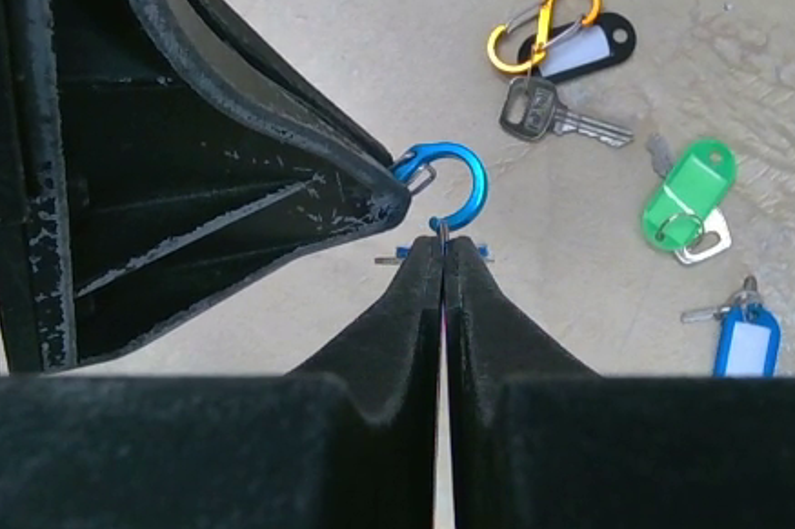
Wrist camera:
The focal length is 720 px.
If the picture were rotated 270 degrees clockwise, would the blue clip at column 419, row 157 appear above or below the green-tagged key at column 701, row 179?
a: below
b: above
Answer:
a: below
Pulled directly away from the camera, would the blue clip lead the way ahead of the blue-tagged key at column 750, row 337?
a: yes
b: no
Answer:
b: no
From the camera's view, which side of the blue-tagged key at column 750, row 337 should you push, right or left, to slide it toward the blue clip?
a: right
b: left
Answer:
a: right
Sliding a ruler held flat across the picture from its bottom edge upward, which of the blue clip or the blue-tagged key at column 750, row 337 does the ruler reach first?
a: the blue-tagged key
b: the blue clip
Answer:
a: the blue-tagged key
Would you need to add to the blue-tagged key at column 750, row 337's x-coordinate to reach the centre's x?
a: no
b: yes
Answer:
a: no
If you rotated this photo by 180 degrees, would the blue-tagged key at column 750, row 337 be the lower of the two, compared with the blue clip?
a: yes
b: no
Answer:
b: no
